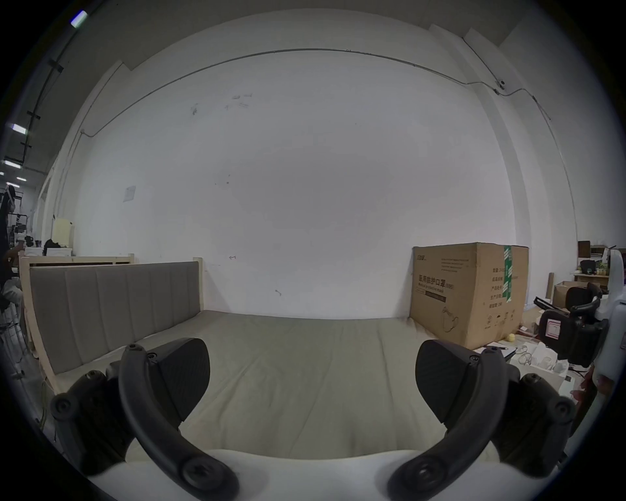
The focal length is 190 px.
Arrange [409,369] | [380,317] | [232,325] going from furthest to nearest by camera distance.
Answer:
[380,317] → [232,325] → [409,369]

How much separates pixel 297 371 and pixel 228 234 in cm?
99.9

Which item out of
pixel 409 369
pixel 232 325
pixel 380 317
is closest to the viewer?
pixel 409 369

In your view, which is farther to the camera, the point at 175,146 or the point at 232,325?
the point at 175,146

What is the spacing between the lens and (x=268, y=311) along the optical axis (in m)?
1.195

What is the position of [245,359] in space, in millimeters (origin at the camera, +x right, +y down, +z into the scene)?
(-268, 424, 617)

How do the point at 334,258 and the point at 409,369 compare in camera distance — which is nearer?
the point at 409,369

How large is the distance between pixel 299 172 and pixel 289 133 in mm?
360

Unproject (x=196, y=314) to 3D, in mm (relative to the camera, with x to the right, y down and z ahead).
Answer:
(-808, 435, 1068)

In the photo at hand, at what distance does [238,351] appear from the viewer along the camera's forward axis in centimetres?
66.8

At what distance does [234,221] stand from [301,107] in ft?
3.537

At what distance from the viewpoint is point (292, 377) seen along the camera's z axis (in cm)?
52.8

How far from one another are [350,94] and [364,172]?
820mm

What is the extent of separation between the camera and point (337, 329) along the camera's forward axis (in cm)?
97.8

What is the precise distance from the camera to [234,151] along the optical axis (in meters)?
1.223

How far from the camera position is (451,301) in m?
0.729

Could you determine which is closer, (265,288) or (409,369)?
(409,369)

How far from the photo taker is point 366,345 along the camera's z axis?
2.523 ft

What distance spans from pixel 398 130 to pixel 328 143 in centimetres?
62.0

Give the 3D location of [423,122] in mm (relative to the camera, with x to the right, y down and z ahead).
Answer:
(981, -1155, 1203)

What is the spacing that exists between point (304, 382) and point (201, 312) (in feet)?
3.211

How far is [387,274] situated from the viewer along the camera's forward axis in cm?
119.4

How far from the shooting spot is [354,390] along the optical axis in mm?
460
